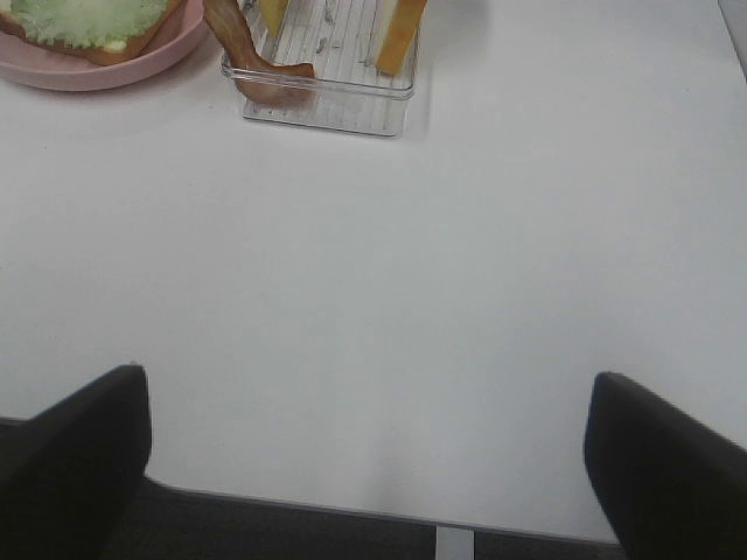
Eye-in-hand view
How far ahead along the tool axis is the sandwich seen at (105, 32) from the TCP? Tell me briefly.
14.3 inches ahead.
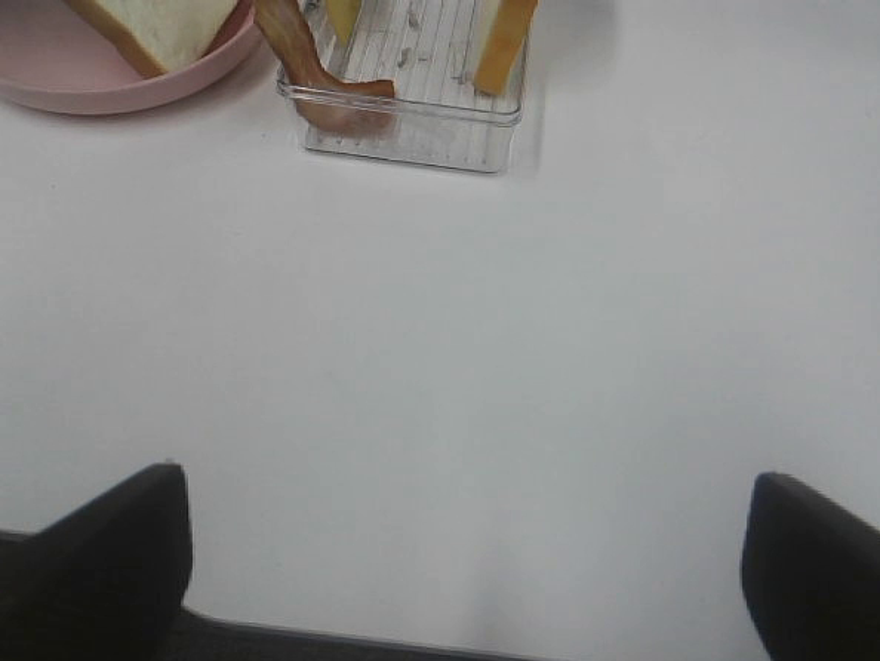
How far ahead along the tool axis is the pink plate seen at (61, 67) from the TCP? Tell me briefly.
14.6 inches ahead.
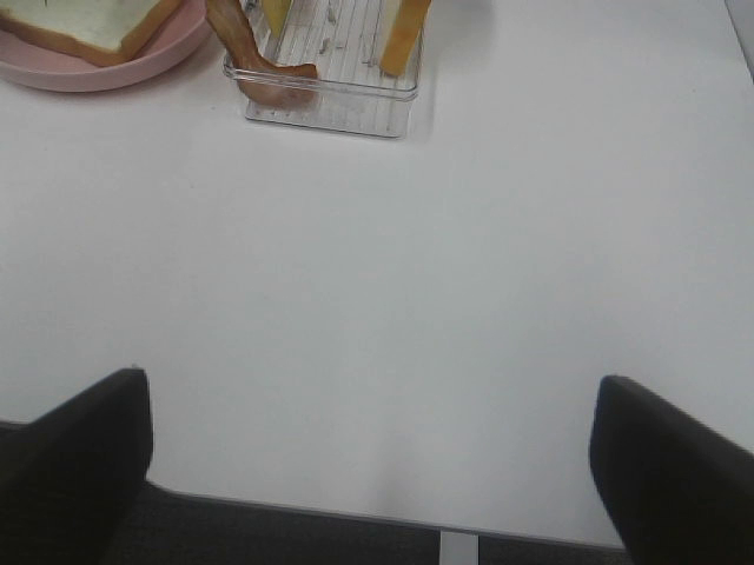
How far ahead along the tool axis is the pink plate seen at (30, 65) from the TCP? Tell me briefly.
14.3 inches ahead.
